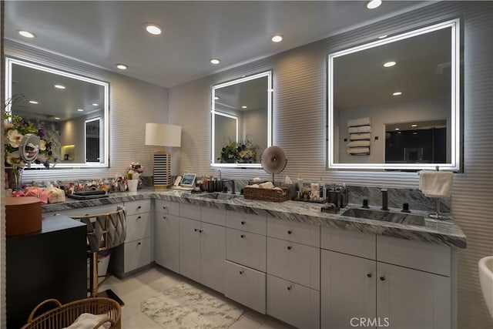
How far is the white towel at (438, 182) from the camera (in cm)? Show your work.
Endpoints: (418, 183), (452, 183)
True size ≈ 23.4 cm
Size in the image = 452 − 418 = 34 px
Focal length ≈ 230 px
Distance from the camera = focal length × true size / size in the image = 230 × 23.4 / 34 = 158.3 cm
